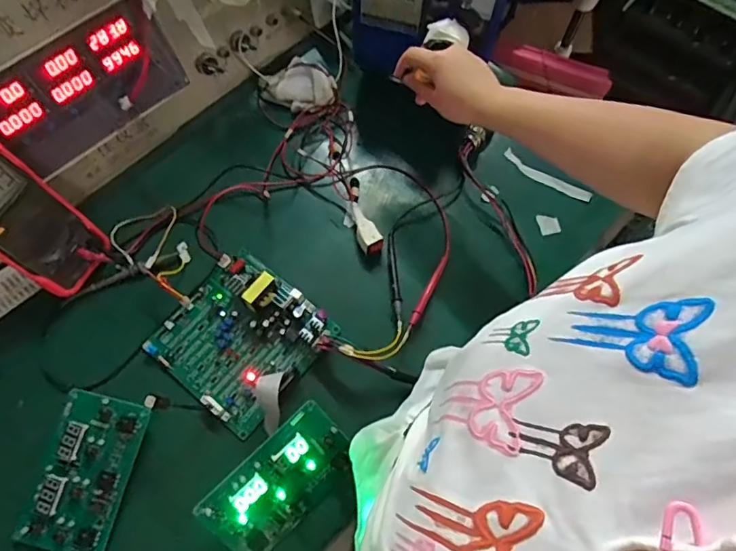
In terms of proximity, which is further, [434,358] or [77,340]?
[77,340]

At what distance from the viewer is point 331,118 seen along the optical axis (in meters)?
0.765

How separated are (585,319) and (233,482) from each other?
43.0 cm

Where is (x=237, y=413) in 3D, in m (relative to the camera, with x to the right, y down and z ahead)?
(-0.157, 0.167, 0.621)

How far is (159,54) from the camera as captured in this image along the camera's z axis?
66.3 cm

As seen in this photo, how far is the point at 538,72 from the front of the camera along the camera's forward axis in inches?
42.75

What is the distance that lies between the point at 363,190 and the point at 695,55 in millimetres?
1079

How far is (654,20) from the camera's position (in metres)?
1.269

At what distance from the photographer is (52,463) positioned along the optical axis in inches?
22.60

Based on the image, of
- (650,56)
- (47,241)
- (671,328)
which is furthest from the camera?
(650,56)

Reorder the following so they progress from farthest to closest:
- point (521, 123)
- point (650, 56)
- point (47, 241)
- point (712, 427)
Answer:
point (650, 56) > point (47, 241) > point (521, 123) > point (712, 427)

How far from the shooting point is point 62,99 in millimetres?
610

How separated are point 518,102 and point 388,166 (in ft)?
0.854

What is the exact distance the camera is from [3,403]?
622 mm

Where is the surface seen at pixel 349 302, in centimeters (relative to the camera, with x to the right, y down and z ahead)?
(-2.6, 3.9, 72.7)

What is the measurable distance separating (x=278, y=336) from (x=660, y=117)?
47.1 centimetres

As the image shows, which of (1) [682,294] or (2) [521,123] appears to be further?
(2) [521,123]

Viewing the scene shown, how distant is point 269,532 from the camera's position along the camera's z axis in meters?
0.558

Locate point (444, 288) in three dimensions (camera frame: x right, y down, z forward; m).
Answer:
(0.102, 0.018, 0.685)

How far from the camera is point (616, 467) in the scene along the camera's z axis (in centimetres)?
21.6

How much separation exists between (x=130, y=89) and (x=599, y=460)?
67.3 centimetres

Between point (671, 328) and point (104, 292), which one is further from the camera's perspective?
point (104, 292)

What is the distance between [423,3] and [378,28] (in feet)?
0.241
